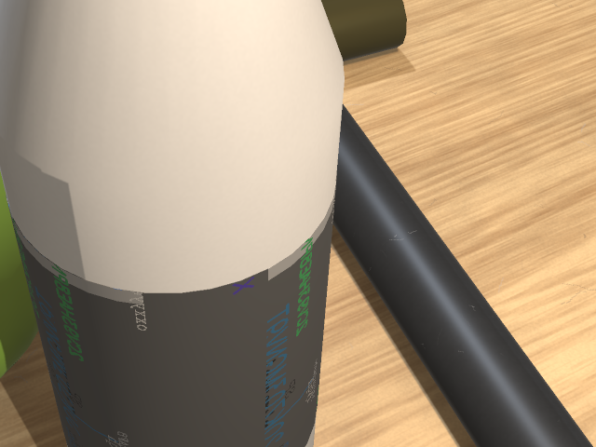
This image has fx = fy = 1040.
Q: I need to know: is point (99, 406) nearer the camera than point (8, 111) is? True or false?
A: False
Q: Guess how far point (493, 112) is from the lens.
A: The estimated depth of point (493, 112) from the camera is 38.1 centimeters.
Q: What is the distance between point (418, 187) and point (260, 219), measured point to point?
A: As the crow flies, point (418, 187) to point (260, 219) is 19.5 centimeters.
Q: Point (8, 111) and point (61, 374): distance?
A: Going straight from point (8, 111) to point (61, 374) covers 6.6 centimeters.
